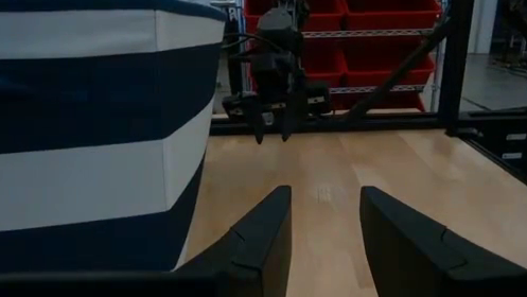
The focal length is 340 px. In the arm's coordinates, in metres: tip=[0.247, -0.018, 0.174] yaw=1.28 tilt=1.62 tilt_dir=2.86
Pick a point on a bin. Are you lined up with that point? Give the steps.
Bin: at (74, 118)
Where the gripper would land if it went straight down: below the picture
Error right in the picture ≈ -0.167 m
Error up in the picture ≈ 0.130 m
Picture right, in the arm's axes = (cos(yaw), sin(yaw)) = (cos(1.28), sin(1.28)) = (0.287, 0.958)
Picture up, in the arm's axes = (-sin(yaw), cos(yaw)) = (-0.958, 0.287)
Move = error right × picture right + error up × picture up = -0.167 × (0.287, 0.958) + 0.130 × (-0.958, 0.287) = (-0.172, -0.123) m
Target = tip + move = (0.247, -0.018) + (-0.172, -0.123) = (0.075, -0.141) m
Distance to move = √((-0.172)² + (-0.123)²) = 0.211 m
Lined up (within 0.02 m)? 0.211 ≥ 0.02, so no
